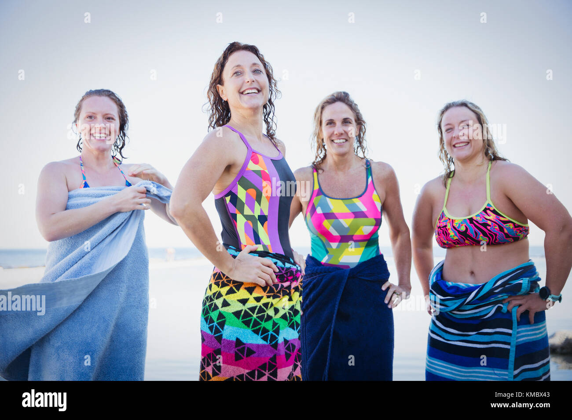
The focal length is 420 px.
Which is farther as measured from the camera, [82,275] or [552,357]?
[552,357]

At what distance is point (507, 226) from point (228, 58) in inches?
60.3

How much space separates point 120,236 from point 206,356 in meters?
0.86

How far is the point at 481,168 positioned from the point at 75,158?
6.85 feet

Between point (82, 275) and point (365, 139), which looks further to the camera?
point (365, 139)

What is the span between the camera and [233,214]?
1530mm

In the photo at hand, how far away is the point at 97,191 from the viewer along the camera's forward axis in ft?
6.56

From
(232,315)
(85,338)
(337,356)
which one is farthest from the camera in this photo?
(337,356)

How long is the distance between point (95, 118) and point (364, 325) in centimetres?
174

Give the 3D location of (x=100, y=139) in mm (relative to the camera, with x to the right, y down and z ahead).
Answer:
(-913, -347, 2051)

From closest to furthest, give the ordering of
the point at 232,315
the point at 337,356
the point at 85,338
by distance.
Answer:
the point at 232,315 → the point at 85,338 → the point at 337,356

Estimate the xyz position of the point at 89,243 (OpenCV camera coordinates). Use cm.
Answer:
(-92, 16, 195)

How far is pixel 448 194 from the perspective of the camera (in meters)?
2.23

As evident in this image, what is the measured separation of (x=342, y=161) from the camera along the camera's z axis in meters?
2.43

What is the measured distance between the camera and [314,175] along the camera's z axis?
8.02 ft

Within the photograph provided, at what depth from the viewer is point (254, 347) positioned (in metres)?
1.43

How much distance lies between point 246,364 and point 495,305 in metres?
1.31

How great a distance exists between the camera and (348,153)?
2.42 meters

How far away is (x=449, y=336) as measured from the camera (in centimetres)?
211

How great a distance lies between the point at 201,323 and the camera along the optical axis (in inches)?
59.1

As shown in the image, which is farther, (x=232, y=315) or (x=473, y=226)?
(x=473, y=226)

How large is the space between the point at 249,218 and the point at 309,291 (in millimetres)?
929

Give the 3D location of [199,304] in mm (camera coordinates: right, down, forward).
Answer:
(-1375, 1508, 6641)
